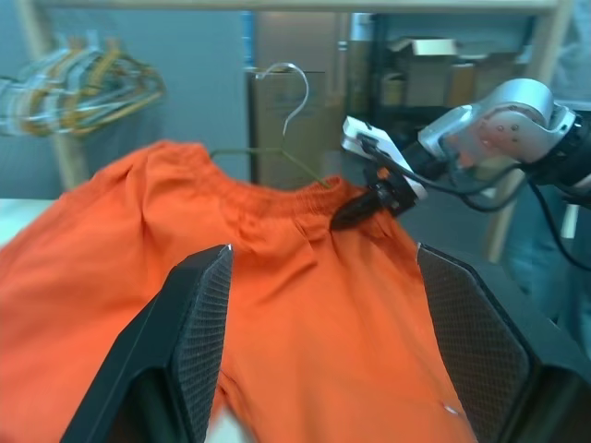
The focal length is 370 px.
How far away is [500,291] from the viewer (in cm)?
7.2

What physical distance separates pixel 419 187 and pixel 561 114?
0.134 meters

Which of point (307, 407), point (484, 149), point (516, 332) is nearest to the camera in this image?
point (516, 332)

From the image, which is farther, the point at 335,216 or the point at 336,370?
the point at 335,216

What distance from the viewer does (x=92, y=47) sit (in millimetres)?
531

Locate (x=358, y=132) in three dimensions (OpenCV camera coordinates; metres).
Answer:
(0.060, -0.089, 0.361)

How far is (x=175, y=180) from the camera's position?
0.356m

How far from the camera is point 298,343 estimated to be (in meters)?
0.317

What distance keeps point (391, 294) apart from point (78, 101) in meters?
0.475

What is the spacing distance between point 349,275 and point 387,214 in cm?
7.7

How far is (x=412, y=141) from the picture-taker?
0.398 metres

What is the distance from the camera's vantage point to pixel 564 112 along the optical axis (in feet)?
1.049

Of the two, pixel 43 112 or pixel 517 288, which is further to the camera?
pixel 43 112

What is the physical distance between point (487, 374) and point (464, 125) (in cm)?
33.7

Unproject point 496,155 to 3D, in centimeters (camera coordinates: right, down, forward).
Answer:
(19.5, -6.7, 35.9)

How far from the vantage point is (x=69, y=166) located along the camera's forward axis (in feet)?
2.011

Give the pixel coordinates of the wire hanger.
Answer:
[307,91]

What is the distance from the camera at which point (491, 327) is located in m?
0.068
